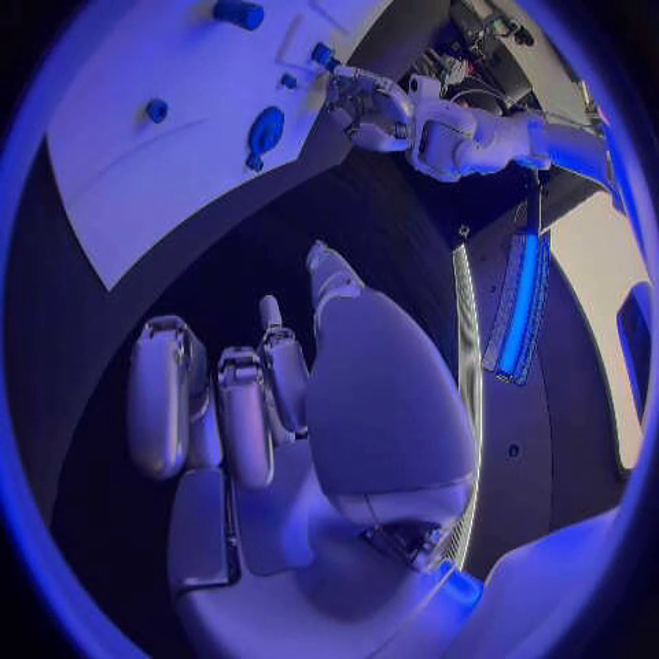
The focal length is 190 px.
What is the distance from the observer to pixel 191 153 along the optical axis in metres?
0.13

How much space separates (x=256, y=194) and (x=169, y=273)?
21.0 cm

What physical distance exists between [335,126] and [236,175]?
321 mm

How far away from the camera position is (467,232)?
206.5 cm

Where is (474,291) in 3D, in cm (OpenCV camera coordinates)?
(170.4, -34.4, 168.2)

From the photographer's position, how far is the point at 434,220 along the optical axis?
2159 millimetres

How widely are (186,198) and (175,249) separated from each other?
0.257 feet

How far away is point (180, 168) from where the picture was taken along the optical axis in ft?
0.42

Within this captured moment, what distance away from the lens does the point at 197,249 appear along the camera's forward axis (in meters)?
0.27

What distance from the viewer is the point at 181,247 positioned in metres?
0.23

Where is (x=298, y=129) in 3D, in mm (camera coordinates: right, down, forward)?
(-46, -290, 260)

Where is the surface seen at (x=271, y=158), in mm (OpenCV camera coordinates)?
(-93, -242, 268)

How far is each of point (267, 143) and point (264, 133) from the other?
0.01 meters

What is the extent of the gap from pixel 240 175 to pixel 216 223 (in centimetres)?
8.6

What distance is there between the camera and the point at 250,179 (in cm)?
27.1

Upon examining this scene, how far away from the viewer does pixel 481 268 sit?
170.7cm

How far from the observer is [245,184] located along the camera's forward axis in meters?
0.27

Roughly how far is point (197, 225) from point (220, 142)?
12.0 centimetres
